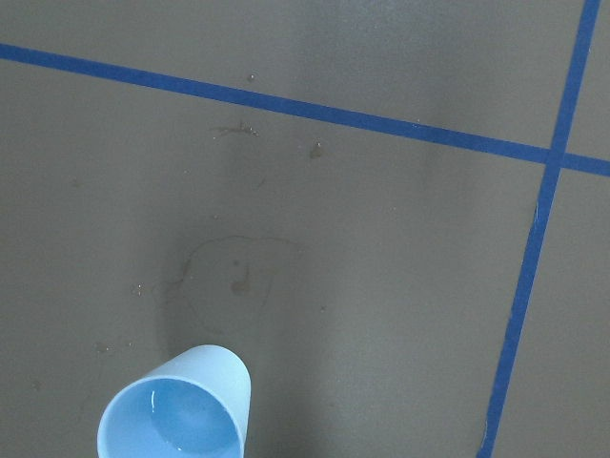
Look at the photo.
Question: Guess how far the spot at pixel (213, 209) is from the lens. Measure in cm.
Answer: It's roughly 29.9 cm from the lens.

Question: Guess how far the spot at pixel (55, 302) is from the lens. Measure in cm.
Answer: It's roughly 30.9 cm from the lens.

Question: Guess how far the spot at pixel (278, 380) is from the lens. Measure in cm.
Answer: It's roughly 30.5 cm from the lens.

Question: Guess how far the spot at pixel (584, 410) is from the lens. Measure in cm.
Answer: It's roughly 29.6 cm from the lens.

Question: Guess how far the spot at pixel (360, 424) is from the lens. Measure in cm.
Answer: It's roughly 30.4 cm from the lens.

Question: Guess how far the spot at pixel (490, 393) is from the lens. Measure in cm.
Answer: It's roughly 29.8 cm from the lens.

